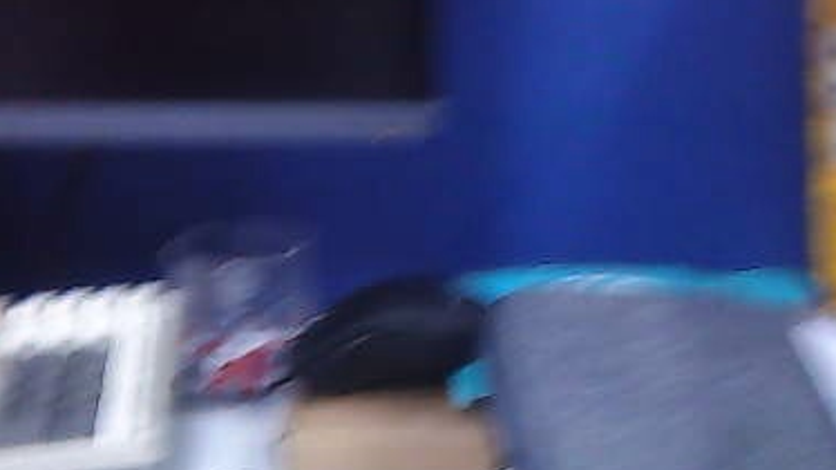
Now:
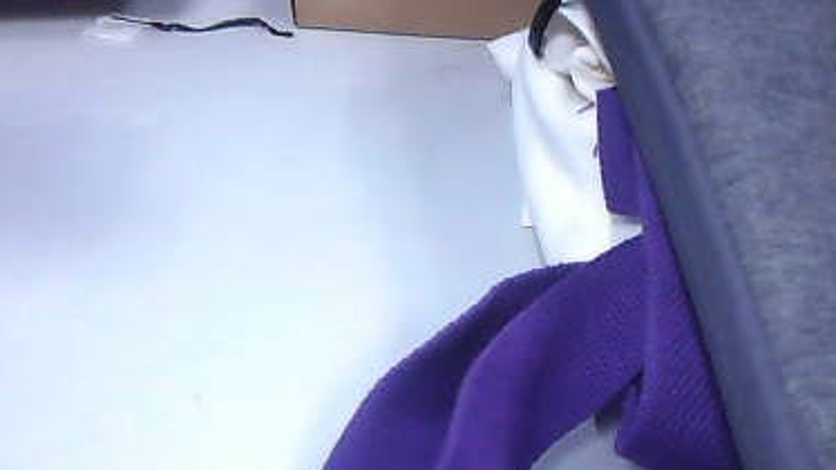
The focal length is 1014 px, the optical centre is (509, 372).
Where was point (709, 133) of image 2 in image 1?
out of view
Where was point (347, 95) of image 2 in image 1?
out of view
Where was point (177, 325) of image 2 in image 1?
out of view
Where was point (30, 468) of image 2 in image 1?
out of view
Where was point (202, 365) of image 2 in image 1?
out of view
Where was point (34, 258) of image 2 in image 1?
out of view
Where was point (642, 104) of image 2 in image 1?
out of view
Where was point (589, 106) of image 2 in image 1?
out of view
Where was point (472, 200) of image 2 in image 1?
out of view
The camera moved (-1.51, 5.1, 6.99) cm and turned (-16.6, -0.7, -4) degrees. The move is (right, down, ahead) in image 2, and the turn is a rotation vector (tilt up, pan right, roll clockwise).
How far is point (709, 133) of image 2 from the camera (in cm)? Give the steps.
Same point in image 1: out of view, so can't triangulate
Depth by eye ~ 23.8 cm
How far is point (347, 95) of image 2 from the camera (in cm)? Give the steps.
Same point in image 1: out of view, so can't triangulate
Depth by eye ~ 42.2 cm
